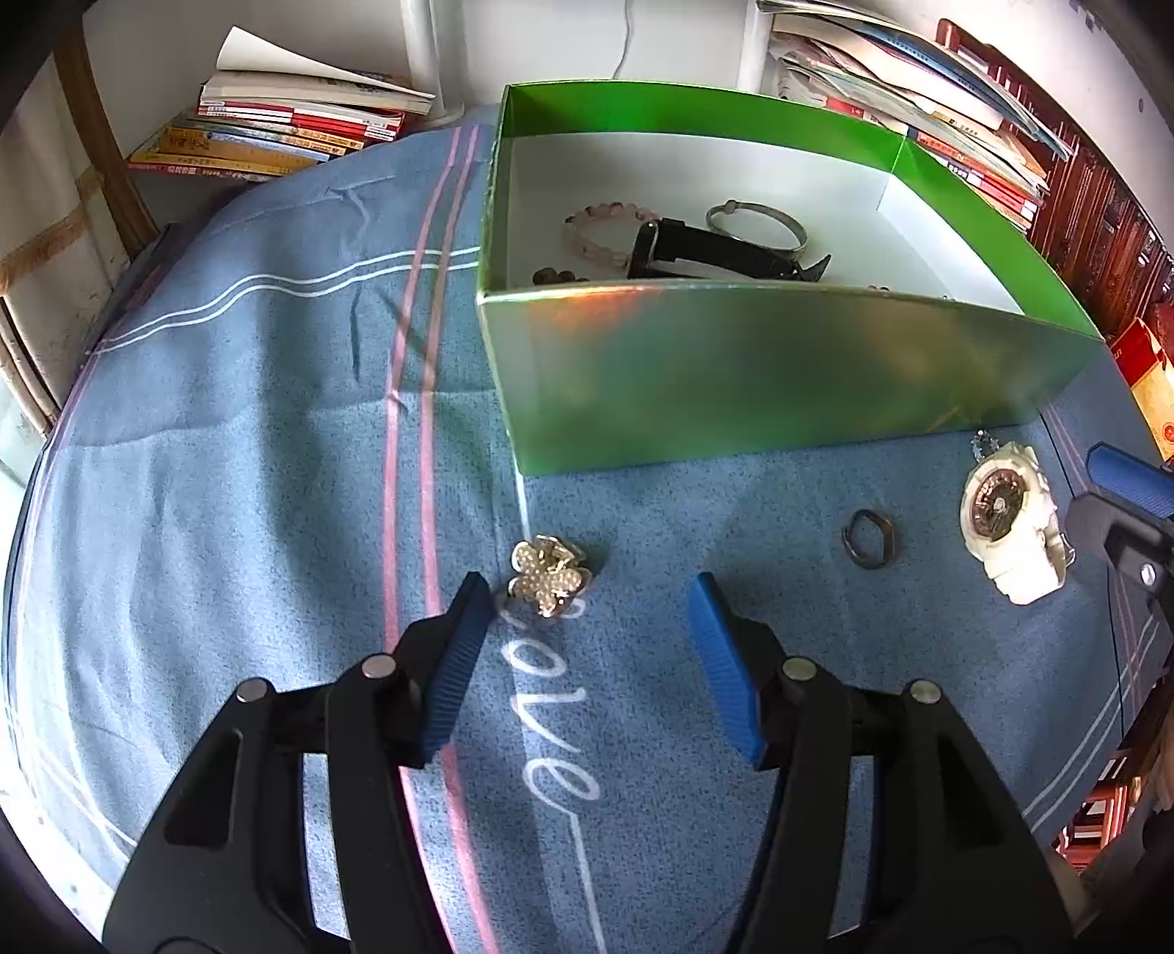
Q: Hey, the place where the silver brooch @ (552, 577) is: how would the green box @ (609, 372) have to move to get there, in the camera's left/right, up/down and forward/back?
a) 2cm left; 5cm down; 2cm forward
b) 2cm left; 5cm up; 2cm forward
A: a
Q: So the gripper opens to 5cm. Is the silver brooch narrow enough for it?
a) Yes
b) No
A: a
